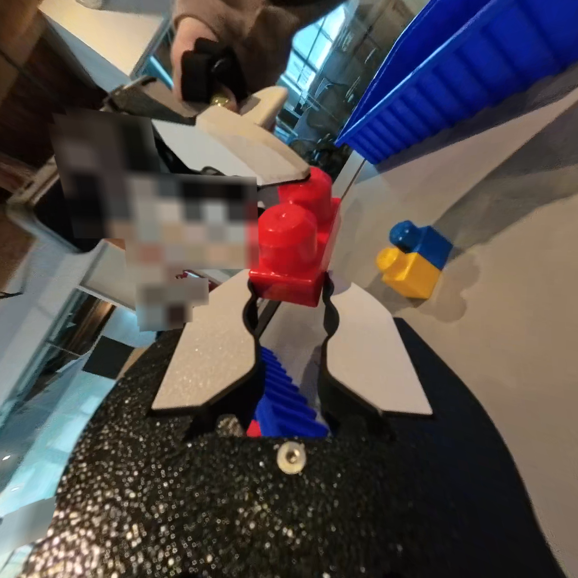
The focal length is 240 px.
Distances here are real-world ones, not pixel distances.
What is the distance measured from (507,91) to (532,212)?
0.651 ft

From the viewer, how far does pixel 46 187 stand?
139 mm

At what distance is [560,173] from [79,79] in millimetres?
4651

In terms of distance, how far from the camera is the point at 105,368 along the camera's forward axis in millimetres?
1776

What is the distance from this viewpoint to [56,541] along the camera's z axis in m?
0.042

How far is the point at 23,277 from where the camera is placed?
10.646ft

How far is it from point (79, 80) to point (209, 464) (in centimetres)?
467.8

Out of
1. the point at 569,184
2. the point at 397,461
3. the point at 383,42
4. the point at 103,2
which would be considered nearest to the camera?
the point at 397,461

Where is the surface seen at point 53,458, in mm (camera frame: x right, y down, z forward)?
(-3611, 2595, 3722)

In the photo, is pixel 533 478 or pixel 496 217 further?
pixel 496 217

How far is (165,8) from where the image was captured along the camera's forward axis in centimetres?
219.3

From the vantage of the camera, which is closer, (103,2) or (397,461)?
(397,461)

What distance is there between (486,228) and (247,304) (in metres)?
0.248

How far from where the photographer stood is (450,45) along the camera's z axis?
26.4 centimetres

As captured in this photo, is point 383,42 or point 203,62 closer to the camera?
point 203,62

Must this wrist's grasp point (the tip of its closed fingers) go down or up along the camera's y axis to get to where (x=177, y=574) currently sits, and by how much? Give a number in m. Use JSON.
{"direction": "down", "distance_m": 0.052}

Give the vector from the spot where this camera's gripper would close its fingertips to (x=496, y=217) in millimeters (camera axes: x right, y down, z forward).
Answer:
(192, -58, 81)

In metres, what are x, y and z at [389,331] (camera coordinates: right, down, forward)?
(0.036, 0.015, 0.087)

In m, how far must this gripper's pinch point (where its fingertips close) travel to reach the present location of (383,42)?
4.532

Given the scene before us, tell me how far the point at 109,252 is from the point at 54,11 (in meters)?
2.419

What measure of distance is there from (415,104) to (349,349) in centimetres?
44.4

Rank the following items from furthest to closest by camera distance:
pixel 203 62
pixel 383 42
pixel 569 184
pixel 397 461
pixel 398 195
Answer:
pixel 383 42 → pixel 398 195 → pixel 569 184 → pixel 203 62 → pixel 397 461

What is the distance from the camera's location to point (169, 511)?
4.3 cm

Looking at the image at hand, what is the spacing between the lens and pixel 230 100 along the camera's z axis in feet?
0.415

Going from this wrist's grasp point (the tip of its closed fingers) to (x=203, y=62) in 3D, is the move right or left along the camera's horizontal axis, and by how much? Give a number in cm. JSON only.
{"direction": "left", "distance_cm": 4.2}

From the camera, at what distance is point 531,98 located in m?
0.260

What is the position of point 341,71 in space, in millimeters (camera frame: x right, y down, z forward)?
(715, -2981, 3319)
